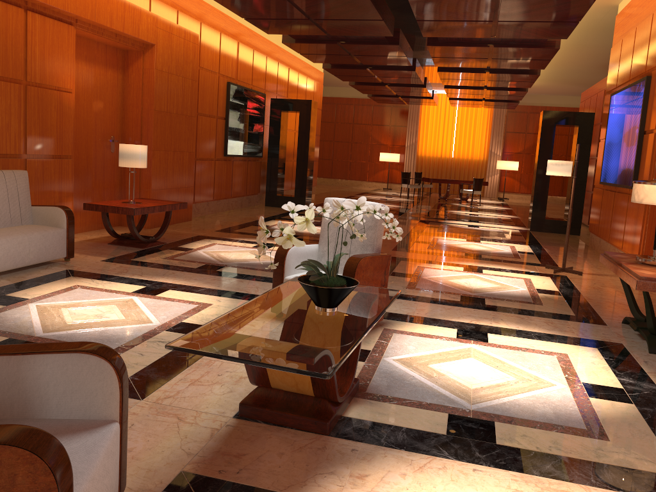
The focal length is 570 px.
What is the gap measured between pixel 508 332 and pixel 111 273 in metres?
3.79

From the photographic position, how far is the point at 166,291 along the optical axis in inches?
200

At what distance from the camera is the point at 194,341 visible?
7.93 ft

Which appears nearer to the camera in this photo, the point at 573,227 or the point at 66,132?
the point at 66,132

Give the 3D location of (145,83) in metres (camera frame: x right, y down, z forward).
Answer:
(-2.72, -2.07, 8.43)

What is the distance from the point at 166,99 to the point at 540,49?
6.16 meters

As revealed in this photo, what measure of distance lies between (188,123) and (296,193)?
408 cm

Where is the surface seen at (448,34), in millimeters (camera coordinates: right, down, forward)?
(1862, -2931, 8801)

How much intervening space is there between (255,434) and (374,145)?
72.3ft

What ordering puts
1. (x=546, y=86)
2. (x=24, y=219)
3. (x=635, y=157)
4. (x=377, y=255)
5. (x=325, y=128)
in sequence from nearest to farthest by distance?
(x=377, y=255) → (x=24, y=219) → (x=635, y=157) → (x=546, y=86) → (x=325, y=128)

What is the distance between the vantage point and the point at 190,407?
2.88 meters

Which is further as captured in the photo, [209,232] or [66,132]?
[209,232]

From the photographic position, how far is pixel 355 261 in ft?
13.4

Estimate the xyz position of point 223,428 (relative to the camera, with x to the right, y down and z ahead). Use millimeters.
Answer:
(-495, 972, 2685)

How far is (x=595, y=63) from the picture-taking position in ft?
49.7

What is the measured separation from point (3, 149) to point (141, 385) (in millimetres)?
4129

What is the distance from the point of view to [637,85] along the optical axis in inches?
301

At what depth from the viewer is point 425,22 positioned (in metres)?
8.12

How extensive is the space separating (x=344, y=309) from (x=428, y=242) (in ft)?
20.9

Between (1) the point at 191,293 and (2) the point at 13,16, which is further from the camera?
(2) the point at 13,16

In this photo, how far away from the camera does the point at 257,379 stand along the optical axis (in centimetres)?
289

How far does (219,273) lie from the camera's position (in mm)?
5943

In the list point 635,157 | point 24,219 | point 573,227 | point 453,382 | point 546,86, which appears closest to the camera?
point 453,382
